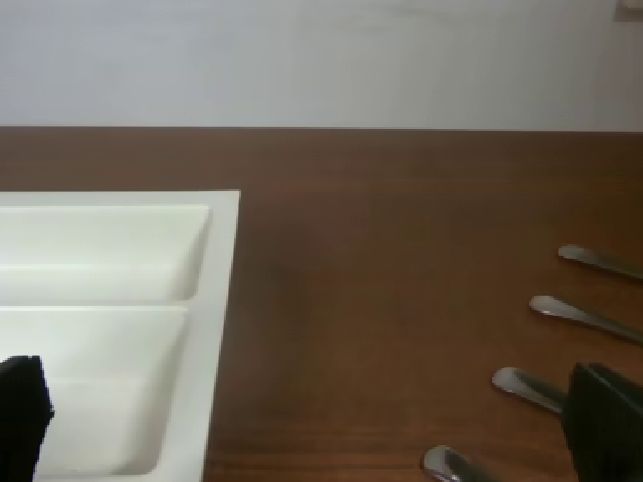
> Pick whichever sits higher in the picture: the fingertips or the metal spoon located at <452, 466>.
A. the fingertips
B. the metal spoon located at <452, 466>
A
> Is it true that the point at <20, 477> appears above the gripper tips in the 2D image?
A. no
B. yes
A
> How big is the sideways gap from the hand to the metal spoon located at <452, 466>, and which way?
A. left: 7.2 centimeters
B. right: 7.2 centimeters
B
